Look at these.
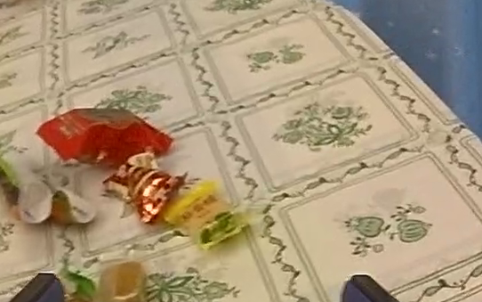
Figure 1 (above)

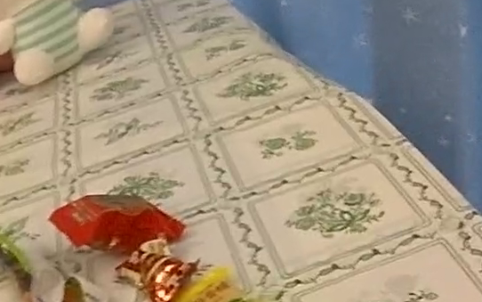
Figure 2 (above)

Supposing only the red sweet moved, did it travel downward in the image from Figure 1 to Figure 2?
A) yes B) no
A)
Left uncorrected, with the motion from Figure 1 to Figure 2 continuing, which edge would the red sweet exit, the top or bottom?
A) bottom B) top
A)
